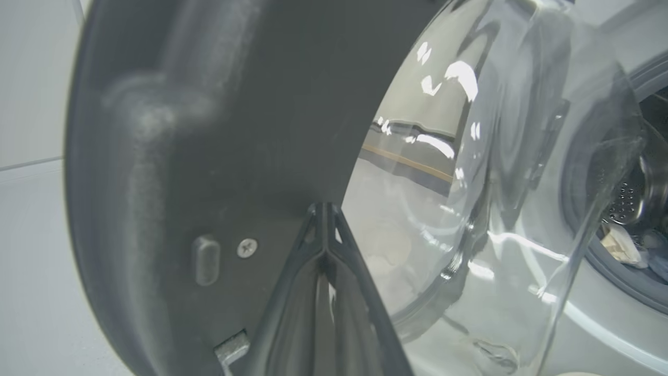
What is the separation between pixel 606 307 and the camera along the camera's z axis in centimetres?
34.1

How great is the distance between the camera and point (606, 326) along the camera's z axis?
0.343m

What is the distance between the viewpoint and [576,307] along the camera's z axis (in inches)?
14.48

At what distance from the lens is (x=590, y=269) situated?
13.76 inches

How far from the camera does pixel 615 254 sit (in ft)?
1.120

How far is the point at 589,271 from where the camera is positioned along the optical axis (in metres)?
0.350

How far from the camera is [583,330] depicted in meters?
0.356

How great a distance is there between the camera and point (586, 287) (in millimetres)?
356

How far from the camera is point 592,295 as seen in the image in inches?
13.85
